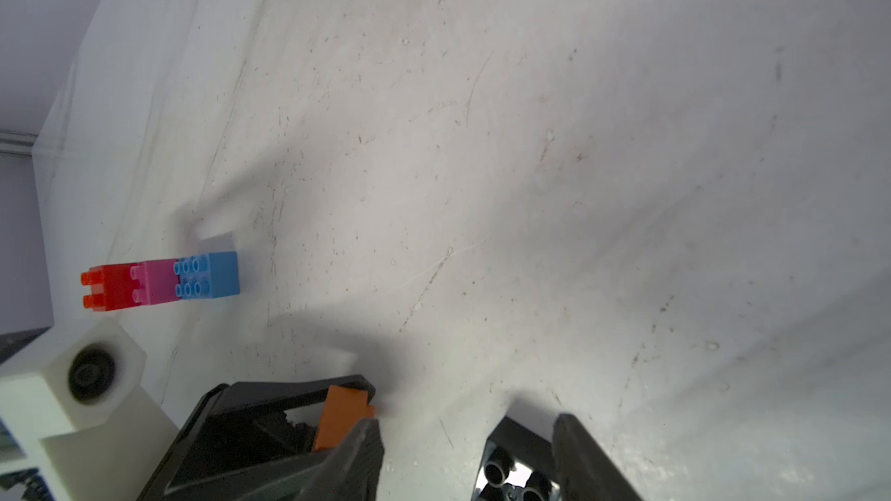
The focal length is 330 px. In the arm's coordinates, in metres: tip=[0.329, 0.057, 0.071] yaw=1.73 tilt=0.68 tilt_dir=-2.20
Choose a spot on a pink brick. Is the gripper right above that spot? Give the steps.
Pink brick: at (154, 273)
Spot straight below the gripper: (531, 370)
Offset right in the picture ≈ -0.282 m
Offset up in the picture ≈ 0.028 m
Picture right, in the arm's axes = (cos(yaw), sin(yaw)) = (cos(1.73), sin(1.73)) = (-0.159, 0.987)
Picture up, in the arm's axes = (-sin(yaw), cos(yaw)) = (-0.987, -0.159)
Move = offset right × picture right + offset up × picture up = -0.282 × (-0.159, 0.987) + 0.028 × (-0.987, -0.159) = (0.017, -0.283) m
Goal = tip + move = (0.329, 0.057) + (0.017, -0.283) = (0.346, -0.226) m
Distance to move = √(0.017² + (-0.283)²) = 0.284 m
Lined up (within 0.02 m)? 0.284 ≥ 0.02, so no
